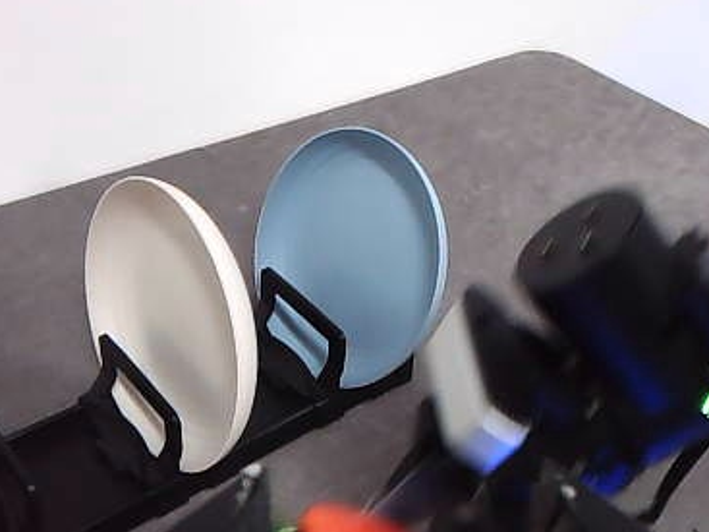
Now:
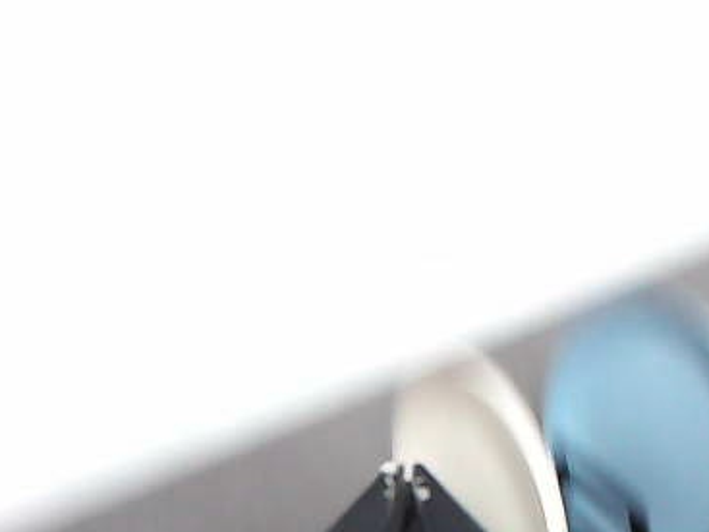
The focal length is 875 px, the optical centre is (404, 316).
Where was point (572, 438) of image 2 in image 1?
[281, 264]
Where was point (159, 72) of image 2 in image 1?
out of view
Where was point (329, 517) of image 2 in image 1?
[16, 337]
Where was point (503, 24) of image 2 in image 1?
out of view
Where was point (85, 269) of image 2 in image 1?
out of view
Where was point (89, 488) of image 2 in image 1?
out of view
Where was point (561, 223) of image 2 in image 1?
[293, 38]
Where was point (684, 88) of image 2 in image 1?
out of view
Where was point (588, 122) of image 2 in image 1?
out of view
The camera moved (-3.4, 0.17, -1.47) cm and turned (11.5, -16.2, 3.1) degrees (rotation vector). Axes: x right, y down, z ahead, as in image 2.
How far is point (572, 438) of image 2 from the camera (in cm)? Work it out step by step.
In image 1: (281, 264)
Lens distortion: small
Corrected for the turn = (281, 264) rotated by (-11.5, 16.2, -3.1) degrees = (533, 442)
Parallax in x = 533 - 572 = -39 px
Pixels from centre = 533 - 404 = 129 px
Depth = (focal length × move right - pixels from centre × move ahead) / parallax = (875 × (-3.4) - 129 × (-1.47)) / (-39) = (-2975 - (-189.63)) / (-39) = -2785.37 / (-39) = 71.4 cm
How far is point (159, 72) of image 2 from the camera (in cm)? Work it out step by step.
In image 1: out of view, so can't triangulate
Depth by eye ≈ 76.6 cm
